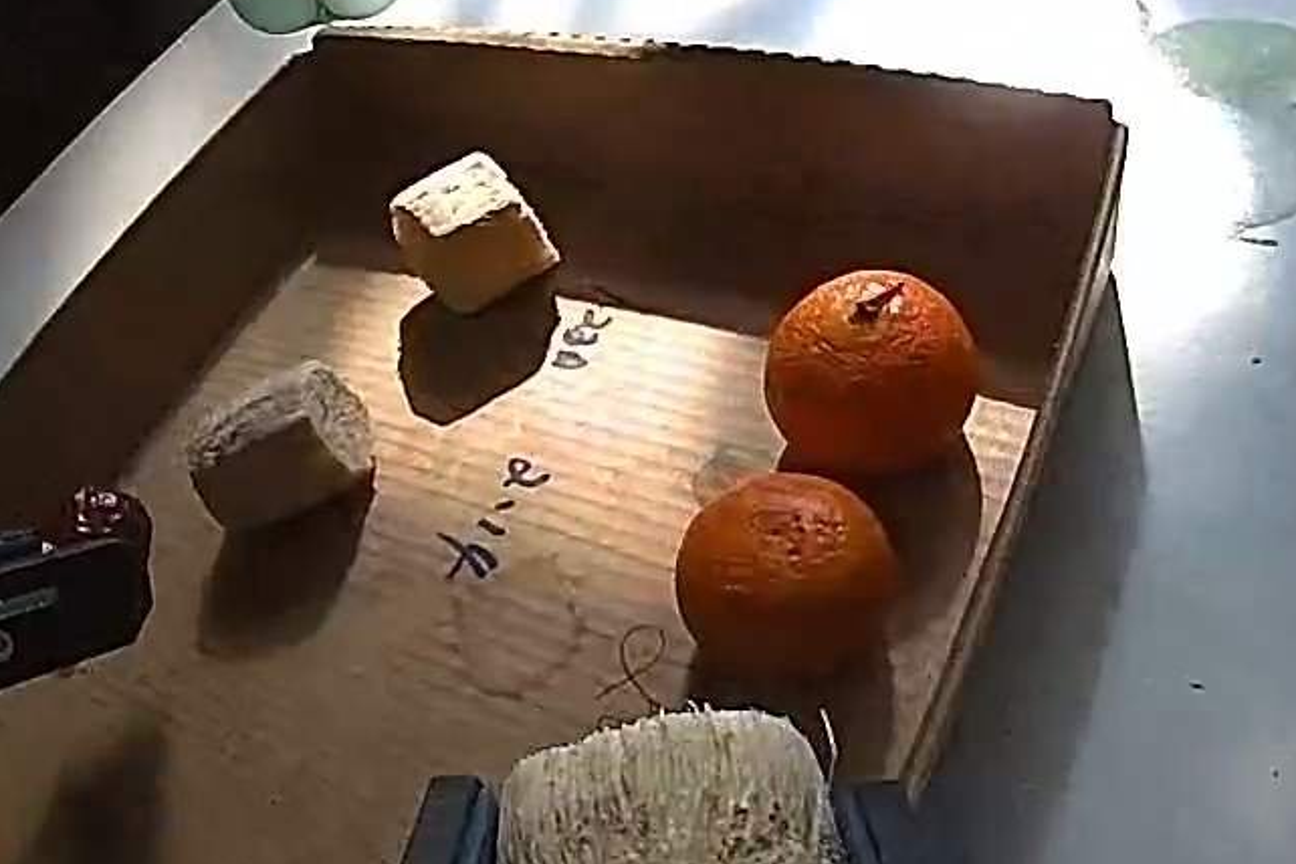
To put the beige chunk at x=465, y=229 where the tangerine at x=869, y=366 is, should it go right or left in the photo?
Right
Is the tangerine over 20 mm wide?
Yes
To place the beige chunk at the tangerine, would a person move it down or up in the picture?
Down
